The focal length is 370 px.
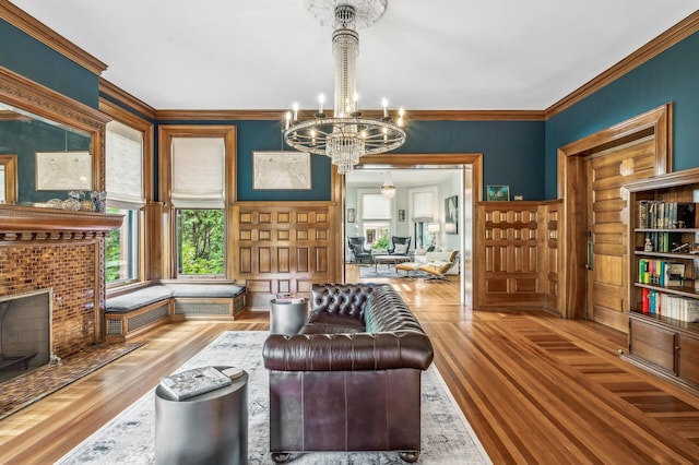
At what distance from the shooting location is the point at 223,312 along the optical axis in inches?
217

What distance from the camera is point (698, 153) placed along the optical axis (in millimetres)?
3385

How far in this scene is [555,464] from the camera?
7.02ft

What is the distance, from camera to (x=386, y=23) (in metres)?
3.47

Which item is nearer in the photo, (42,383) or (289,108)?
(42,383)

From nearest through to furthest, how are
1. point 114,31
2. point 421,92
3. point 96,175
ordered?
point 114,31 < point 96,175 < point 421,92

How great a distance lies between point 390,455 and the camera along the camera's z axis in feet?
7.29

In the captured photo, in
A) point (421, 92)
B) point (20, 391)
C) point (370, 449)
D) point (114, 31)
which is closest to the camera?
point (370, 449)

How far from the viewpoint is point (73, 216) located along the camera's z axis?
3580 mm

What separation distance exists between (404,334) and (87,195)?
12.9 ft

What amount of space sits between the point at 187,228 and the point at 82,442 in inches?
166

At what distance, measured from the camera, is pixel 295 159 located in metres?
6.14

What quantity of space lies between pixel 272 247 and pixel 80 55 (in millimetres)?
3477

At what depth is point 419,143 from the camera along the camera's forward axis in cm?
617

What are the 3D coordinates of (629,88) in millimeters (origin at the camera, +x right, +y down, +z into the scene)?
(3294, -1689, 4297)

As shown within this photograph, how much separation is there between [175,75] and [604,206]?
240 inches

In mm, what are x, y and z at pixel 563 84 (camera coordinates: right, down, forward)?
(2933, -2033, 5020)

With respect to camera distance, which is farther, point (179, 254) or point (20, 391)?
point (179, 254)

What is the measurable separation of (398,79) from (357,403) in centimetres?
406

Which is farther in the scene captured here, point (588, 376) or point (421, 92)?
point (421, 92)

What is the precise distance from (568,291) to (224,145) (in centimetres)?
592

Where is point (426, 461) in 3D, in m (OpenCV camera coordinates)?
(0.46, 1.36, 2.17)

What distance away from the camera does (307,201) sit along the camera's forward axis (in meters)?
6.11
